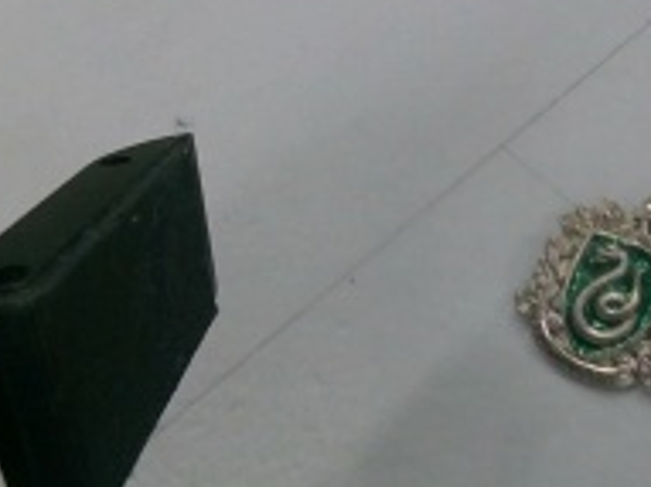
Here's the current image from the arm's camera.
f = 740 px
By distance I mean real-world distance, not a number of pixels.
I want to know how far pixel (1,308) is from pixel (516,270). Approximately 10.8 cm
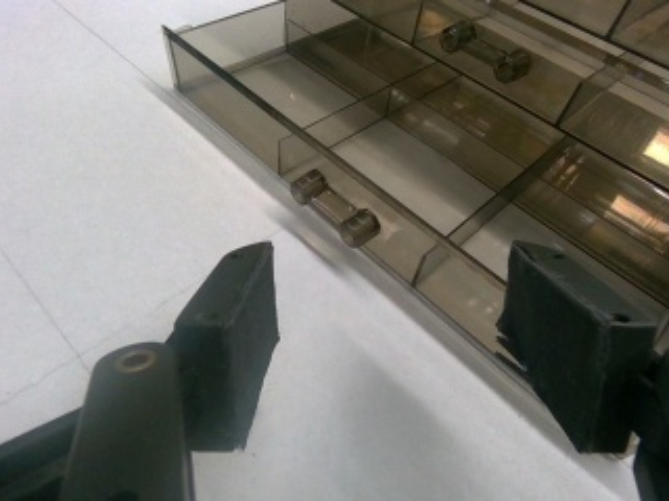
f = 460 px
I want to know how far pixel (479,291) is from pixel (105,65). Approximately 20.8 cm
